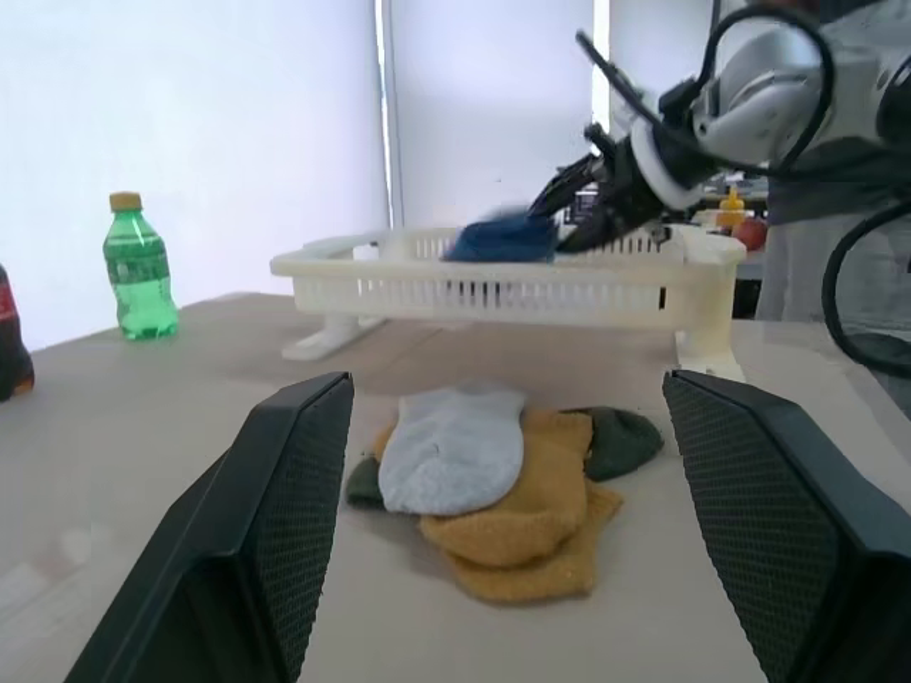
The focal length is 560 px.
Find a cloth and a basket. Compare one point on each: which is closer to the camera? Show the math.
Cloth: at (450, 461), depth: about 28.3 cm
Basket: at (641, 283), depth: about 37.7 cm
Depths: 28.3 < 37.7
Closer to the camera: cloth
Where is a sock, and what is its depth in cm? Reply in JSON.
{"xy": [543, 511], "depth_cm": 25.5}
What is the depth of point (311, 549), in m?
0.076
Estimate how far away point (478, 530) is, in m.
0.234
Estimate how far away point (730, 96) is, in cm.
32.5
